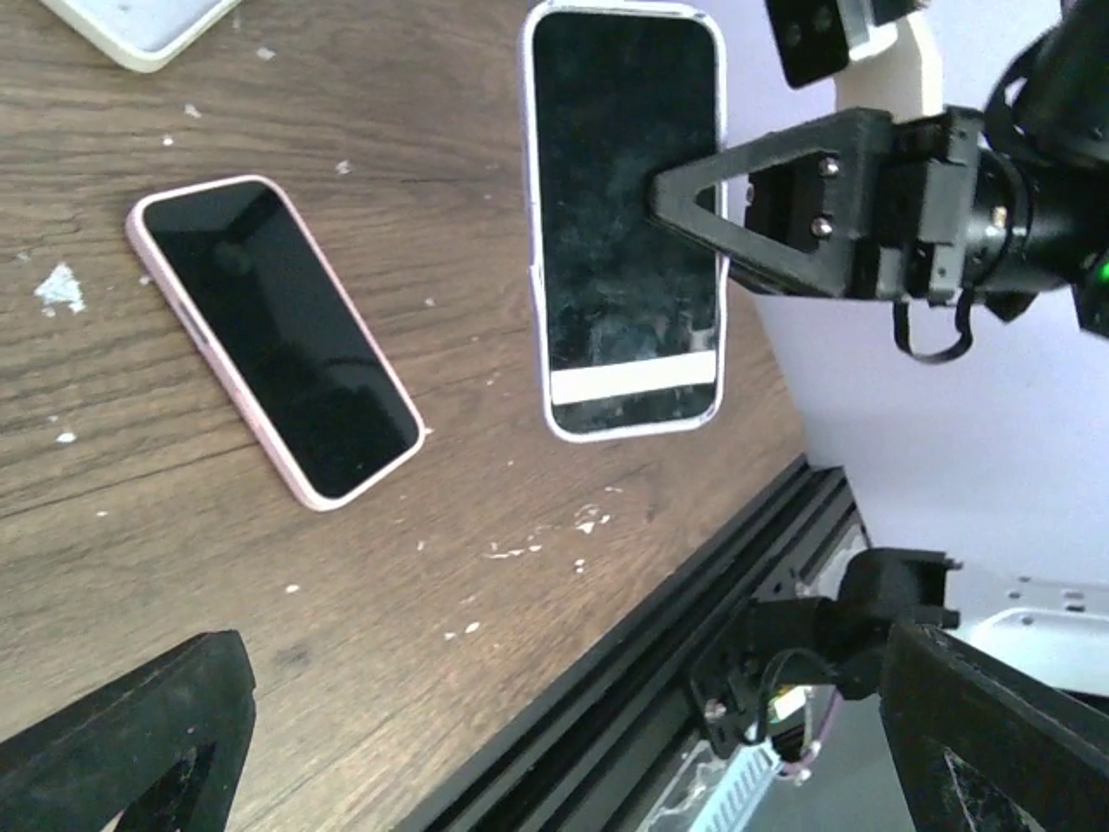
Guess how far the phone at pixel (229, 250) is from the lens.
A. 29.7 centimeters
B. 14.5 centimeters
A.
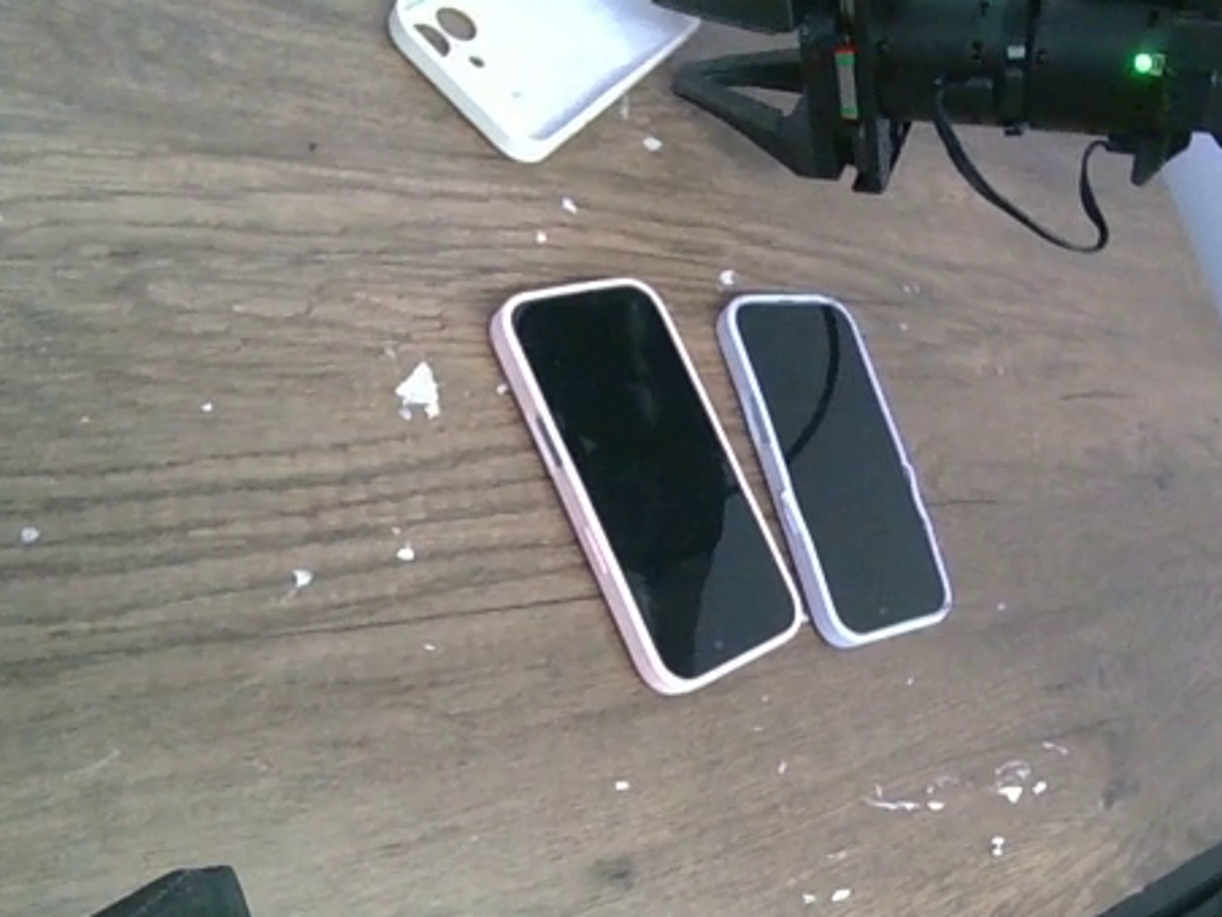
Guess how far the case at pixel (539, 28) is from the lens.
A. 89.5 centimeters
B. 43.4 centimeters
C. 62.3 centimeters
B.
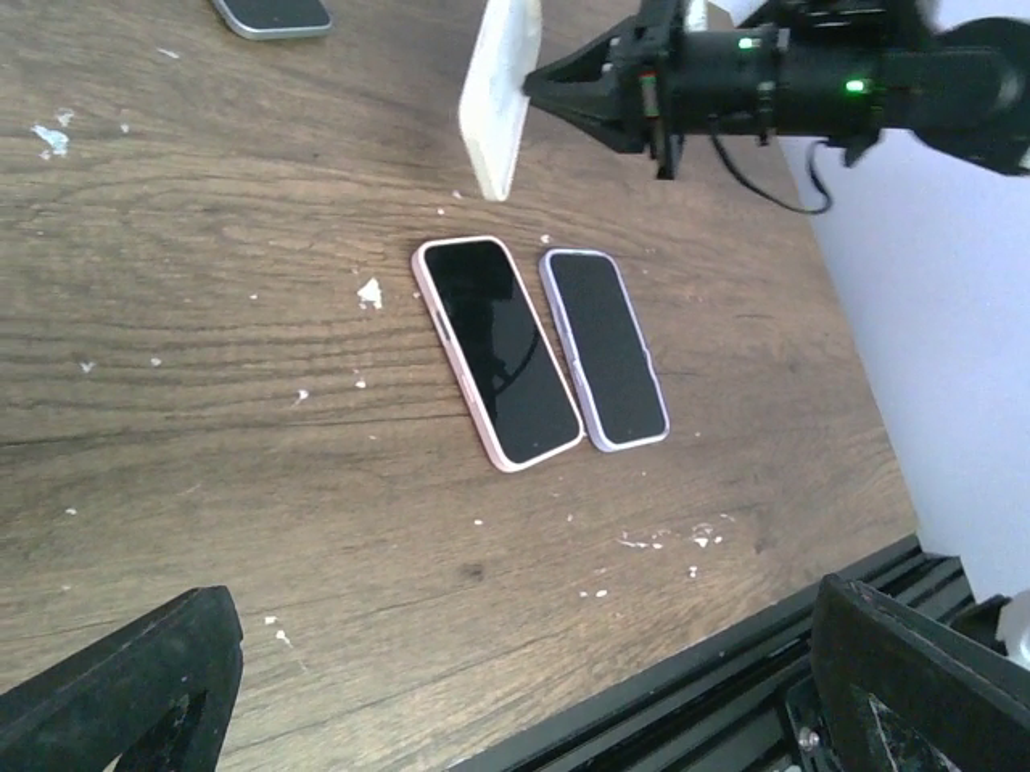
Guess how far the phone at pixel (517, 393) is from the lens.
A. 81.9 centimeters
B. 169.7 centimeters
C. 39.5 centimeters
C.
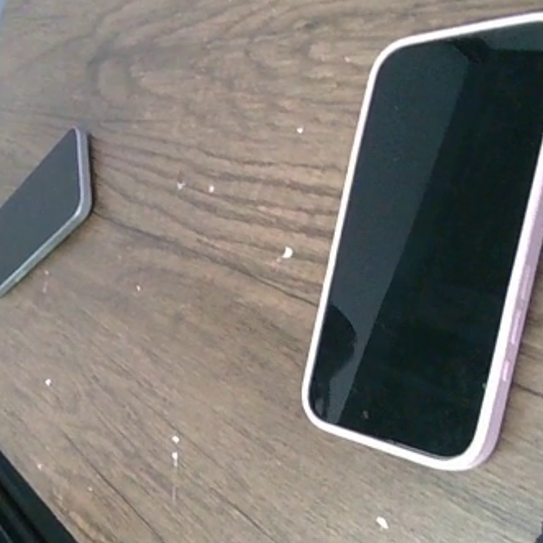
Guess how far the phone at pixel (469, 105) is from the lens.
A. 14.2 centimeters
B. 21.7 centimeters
B.
